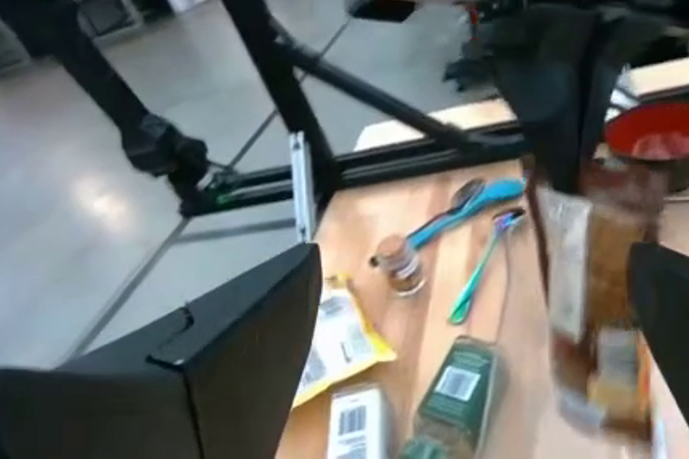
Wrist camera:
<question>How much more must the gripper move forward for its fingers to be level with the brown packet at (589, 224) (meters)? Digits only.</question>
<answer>0.088</answer>
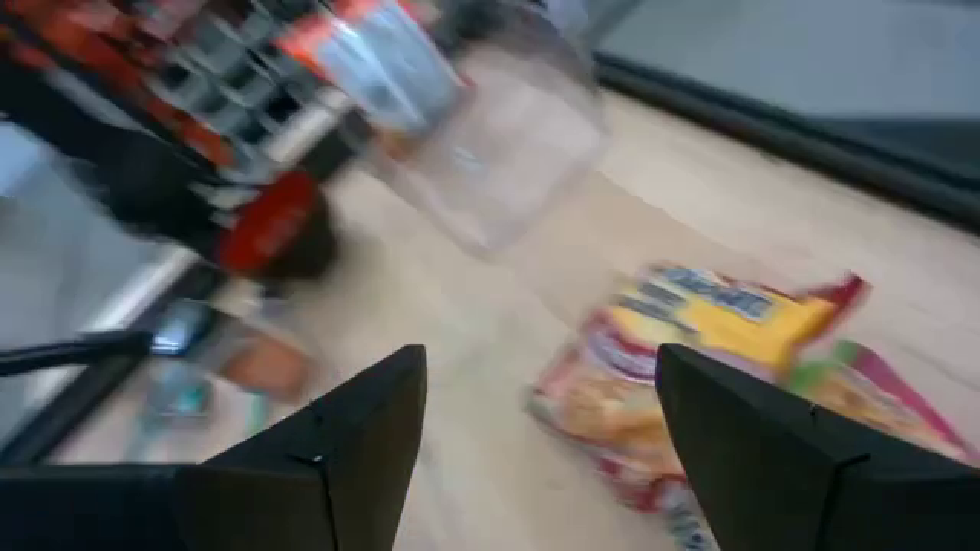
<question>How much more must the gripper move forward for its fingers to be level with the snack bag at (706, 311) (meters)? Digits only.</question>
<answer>0.088</answer>
